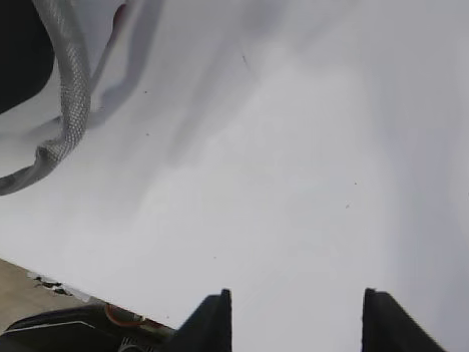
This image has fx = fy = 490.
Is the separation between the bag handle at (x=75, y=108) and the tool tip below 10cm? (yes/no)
no
